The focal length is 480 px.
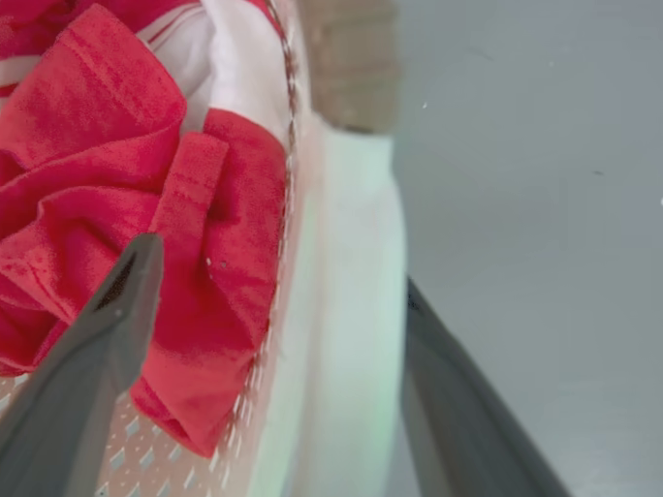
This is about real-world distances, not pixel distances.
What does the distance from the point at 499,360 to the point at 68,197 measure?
0.214m

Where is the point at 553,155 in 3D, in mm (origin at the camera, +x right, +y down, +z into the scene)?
(95, -41, 224)

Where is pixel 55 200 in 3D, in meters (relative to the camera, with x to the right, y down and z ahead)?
(-0.083, -0.015, 0.133)

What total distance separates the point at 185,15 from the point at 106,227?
0.085m

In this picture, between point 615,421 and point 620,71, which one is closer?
point 620,71

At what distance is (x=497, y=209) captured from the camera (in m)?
0.233

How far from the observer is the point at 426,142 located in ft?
0.724

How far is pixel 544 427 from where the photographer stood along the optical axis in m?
0.268

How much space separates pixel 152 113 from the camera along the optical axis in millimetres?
149

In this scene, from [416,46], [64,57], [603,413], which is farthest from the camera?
[603,413]

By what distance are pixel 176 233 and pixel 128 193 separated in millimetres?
21

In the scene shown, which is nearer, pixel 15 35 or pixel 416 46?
pixel 15 35

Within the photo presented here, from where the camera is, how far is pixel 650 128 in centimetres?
22.1

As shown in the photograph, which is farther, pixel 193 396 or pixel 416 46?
pixel 416 46

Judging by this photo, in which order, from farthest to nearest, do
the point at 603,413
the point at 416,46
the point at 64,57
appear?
the point at 603,413 → the point at 416,46 → the point at 64,57

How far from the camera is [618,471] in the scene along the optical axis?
27.5 centimetres

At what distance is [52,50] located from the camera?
139mm

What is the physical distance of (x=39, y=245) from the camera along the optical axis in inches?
5.13

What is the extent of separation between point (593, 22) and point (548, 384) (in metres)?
0.167

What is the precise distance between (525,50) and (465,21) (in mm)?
28

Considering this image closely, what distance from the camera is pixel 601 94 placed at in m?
0.215

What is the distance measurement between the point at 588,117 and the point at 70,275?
0.214 metres

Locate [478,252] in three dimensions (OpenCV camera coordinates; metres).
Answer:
(0.067, 0.001, 0.240)
